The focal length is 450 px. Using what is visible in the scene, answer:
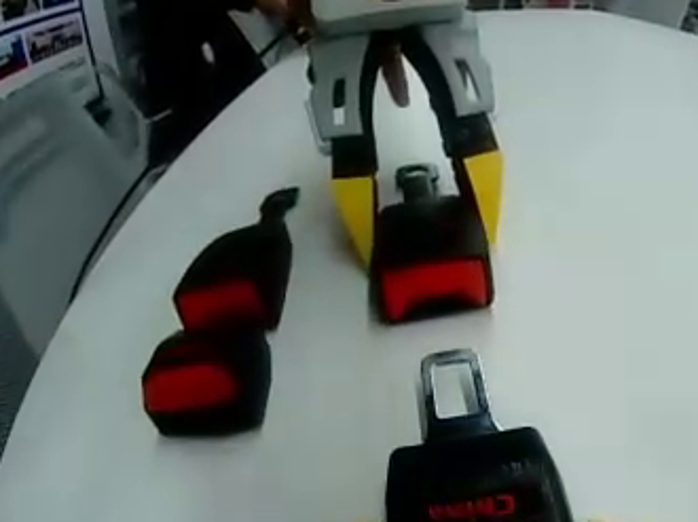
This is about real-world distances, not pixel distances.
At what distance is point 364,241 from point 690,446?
0.167 m

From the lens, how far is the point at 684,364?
13.2 centimetres

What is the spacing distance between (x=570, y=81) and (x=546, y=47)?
26.7cm

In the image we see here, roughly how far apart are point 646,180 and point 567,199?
0.068 meters

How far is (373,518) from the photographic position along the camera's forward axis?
12.2 centimetres

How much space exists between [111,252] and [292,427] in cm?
29.5

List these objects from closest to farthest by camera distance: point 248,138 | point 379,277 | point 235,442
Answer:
point 235,442
point 379,277
point 248,138

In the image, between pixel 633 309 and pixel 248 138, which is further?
pixel 248 138

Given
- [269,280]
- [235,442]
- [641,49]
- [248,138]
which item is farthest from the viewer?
[641,49]

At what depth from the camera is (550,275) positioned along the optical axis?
0.195m

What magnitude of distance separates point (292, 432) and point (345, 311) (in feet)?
0.220

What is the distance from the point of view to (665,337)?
0.146 meters

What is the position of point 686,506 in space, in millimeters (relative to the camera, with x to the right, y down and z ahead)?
(98, 72, 90)

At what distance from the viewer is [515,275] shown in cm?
20.0

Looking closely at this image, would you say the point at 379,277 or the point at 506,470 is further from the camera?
the point at 379,277

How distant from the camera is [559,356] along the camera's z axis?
15.5cm

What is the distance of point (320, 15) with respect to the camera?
19.1 centimetres

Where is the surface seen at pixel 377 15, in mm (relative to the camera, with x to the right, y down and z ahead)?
(6, -119, 195)

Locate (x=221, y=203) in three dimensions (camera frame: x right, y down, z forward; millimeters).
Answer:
(-109, -50, 369)

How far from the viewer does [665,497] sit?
0.313ft

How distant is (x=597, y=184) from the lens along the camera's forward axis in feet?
0.850

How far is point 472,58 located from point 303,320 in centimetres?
15.6

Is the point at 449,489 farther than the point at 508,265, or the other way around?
the point at 508,265
